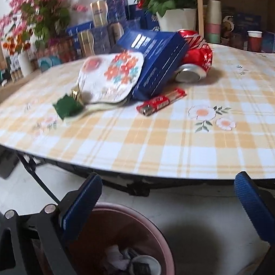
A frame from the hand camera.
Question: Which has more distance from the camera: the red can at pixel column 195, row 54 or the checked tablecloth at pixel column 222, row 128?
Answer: The red can.

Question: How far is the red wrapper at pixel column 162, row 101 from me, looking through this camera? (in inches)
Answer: 9.5 inches.

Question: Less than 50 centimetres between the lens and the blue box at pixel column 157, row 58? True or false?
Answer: True.

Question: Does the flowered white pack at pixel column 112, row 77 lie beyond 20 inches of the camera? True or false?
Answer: False.

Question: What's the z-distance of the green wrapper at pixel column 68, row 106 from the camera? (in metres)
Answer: 0.262 metres.

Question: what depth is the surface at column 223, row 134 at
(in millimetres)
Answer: 176 millimetres.

